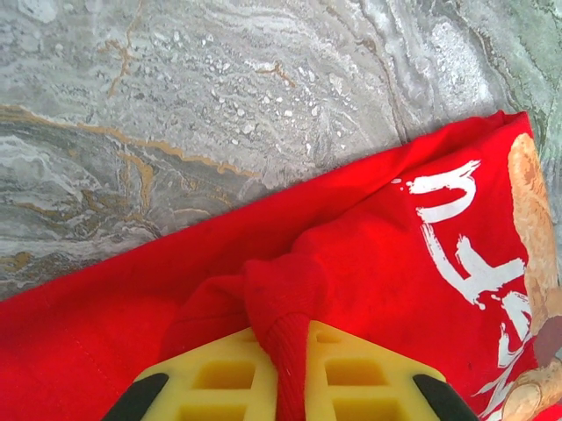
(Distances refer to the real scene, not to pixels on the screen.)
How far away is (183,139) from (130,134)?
0.02m

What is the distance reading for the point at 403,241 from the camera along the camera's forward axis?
177 millimetres

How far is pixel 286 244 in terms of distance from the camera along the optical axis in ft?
0.52

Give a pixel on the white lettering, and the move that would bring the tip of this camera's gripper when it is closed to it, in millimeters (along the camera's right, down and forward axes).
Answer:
[465, 246], offset (104, -15, 106)

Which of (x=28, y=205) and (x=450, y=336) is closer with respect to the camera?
(x=28, y=205)

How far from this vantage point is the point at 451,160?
0.20 meters

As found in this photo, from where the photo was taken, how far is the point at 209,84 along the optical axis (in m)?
0.14

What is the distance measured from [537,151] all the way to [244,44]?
27.5cm

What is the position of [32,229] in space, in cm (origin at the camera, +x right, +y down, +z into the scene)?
(-8.4, 0.6, 11.3)

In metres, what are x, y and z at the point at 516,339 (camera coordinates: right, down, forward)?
(0.143, 0.080, 0.211)

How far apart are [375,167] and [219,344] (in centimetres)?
13.4

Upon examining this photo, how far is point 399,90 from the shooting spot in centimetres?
20.1

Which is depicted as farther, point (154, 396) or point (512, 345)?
point (512, 345)

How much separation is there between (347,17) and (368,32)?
1.6 centimetres

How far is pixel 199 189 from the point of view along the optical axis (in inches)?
5.61

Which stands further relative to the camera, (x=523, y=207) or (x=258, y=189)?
(x=523, y=207)

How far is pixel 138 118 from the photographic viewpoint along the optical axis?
0.423 ft

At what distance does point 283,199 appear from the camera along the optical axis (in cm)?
15.7
